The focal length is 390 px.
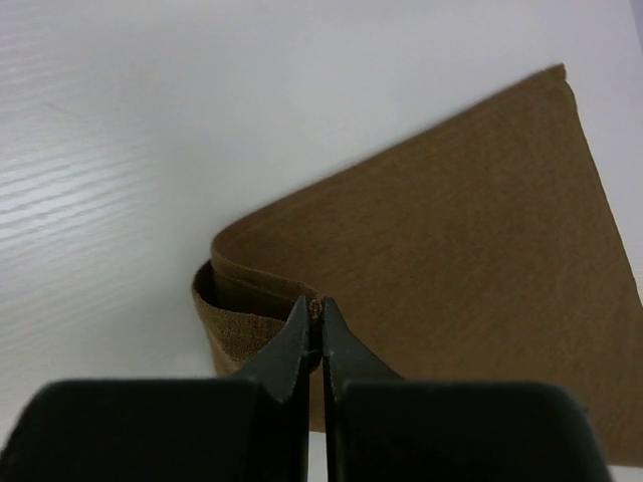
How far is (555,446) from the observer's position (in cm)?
3.0

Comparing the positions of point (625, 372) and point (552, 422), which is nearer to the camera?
point (552, 422)

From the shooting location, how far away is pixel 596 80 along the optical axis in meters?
0.38

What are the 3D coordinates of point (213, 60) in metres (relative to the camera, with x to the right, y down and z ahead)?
(-0.059, -0.100, 0.216)

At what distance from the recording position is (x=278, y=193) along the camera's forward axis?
0.759 feet

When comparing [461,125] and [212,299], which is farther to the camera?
[461,125]

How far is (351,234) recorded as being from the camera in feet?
0.82

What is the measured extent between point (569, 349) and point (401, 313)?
192 millimetres

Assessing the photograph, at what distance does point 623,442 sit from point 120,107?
500 mm

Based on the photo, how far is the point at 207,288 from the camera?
205 millimetres

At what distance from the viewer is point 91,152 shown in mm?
189

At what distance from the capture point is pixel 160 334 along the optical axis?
201 mm

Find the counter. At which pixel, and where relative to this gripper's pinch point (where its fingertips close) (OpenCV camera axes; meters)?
(100, 201), offset (-0.105, -0.041, 0.041)

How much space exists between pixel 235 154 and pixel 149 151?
4.5 centimetres

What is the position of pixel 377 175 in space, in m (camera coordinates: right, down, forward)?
(0.038, -0.044, 0.258)

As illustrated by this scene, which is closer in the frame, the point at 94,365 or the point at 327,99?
the point at 94,365

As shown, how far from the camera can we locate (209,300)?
0.20m

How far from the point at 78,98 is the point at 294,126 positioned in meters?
0.11
